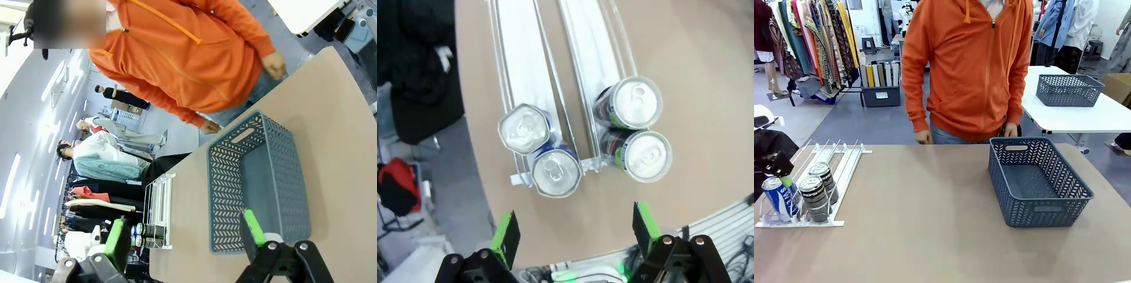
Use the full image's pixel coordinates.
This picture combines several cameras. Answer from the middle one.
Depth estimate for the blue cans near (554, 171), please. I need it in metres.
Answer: About 0.213 metres from the camera.
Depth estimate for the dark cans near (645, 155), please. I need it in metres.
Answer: About 0.212 metres from the camera.
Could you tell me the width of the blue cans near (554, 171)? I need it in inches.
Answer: Around 1.9 inches across.
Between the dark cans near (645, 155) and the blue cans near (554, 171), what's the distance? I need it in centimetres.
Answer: About 9.5 centimetres, straight-line.
